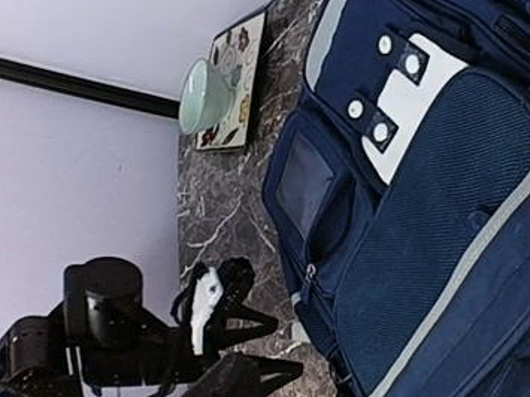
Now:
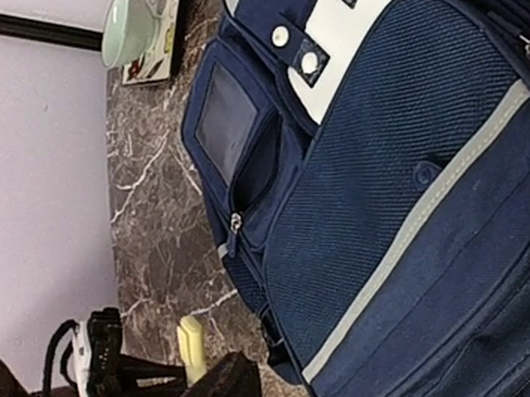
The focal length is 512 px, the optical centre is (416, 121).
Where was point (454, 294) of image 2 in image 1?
[500, 318]
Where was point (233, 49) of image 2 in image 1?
[313, 120]
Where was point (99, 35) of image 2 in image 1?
[174, 102]
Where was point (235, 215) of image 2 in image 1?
[310, 265]
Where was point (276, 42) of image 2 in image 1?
[352, 114]
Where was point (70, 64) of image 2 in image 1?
[142, 129]
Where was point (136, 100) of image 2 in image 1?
[209, 165]
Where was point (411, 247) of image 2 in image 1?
[466, 281]
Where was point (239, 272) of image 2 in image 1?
[311, 317]
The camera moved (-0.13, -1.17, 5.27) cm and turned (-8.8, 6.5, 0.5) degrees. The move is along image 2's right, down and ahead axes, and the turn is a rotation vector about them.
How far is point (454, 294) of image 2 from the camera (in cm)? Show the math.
Match in image 1: (500, 318)
Lens distortion: too large to triangulate
Depth by eye ≈ 20.3 cm
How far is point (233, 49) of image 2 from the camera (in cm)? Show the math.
Match in image 1: (313, 120)
Lens distortion: too large to triangulate
Depth by eye ≈ 39.3 cm
